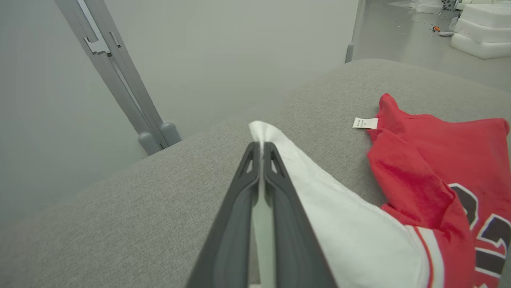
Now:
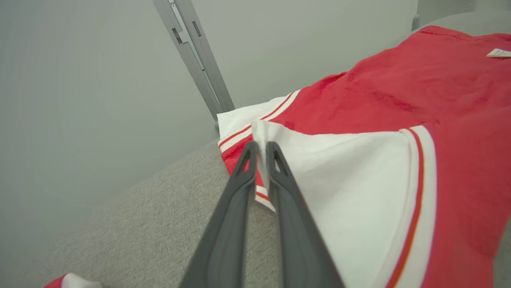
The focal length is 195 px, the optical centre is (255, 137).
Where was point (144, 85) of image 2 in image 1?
[48, 96]
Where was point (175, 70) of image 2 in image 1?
[88, 81]
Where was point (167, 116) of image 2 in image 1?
[79, 129]
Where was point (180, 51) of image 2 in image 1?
[94, 63]
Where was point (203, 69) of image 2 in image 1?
[123, 81]
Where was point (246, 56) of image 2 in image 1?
[175, 71]
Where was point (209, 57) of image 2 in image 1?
[131, 69]
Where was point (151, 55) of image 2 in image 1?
[57, 65]
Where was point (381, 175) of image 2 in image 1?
hidden
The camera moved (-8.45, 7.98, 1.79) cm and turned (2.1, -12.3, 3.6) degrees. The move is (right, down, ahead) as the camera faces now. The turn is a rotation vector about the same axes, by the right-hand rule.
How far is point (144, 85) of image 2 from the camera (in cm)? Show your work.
In image 1: (48, 96)
Lens distortion: too large to triangulate
Depth by eye ~ 46.7 cm
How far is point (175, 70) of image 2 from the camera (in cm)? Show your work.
In image 1: (88, 81)
Lens distortion: too large to triangulate
Depth by eye ~ 48.6 cm
